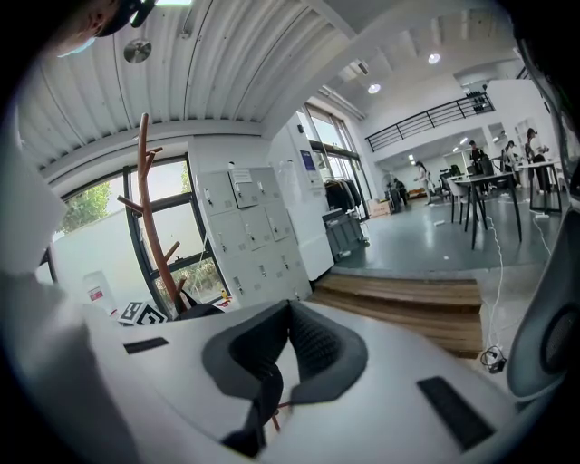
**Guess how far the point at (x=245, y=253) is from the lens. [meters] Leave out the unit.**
1.32

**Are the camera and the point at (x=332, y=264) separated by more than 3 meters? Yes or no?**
no

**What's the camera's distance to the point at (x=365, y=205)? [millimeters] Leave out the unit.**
4622

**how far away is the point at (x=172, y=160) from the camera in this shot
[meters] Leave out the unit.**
1.46

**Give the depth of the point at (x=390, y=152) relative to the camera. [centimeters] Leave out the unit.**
469

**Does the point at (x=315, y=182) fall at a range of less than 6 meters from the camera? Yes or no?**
yes

